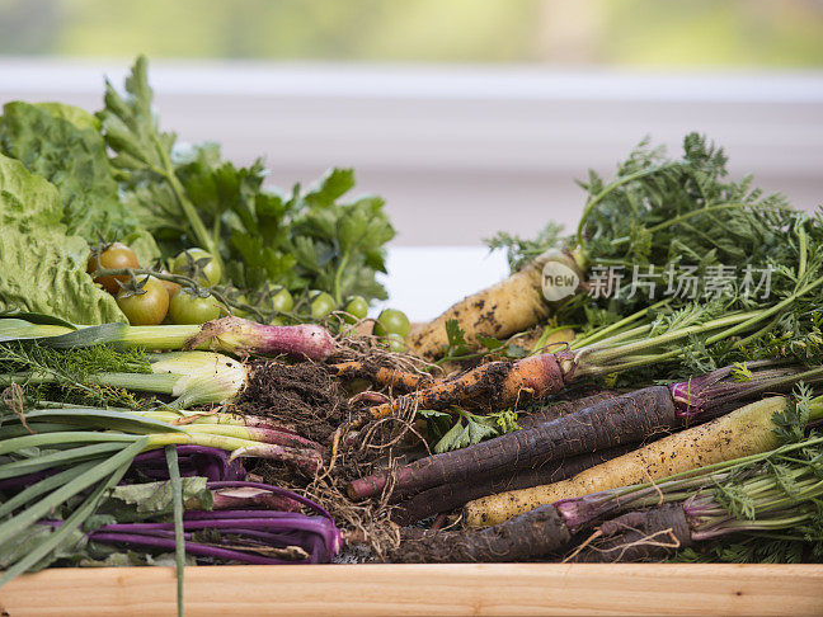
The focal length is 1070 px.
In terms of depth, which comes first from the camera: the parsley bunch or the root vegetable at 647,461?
root vegetable
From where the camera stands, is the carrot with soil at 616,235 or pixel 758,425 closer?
pixel 758,425
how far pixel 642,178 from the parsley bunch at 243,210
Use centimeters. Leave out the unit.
24.9
